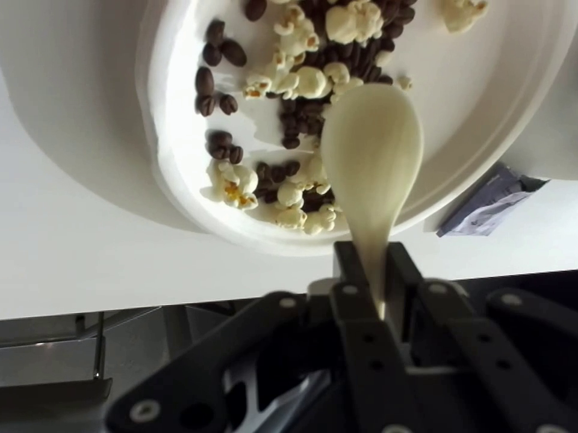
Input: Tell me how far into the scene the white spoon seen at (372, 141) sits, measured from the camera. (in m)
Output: About 0.153 m from the camera.
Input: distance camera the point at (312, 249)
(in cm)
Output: 27.6 cm, roughly.
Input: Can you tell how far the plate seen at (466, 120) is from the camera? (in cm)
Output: Somewhere near 26.0 cm.
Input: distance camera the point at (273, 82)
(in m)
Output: The point at (273, 82) sits about 0.193 m away.
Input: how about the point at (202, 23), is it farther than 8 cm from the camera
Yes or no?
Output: yes
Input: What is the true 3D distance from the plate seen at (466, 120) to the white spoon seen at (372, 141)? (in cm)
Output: I get 13.4 cm.
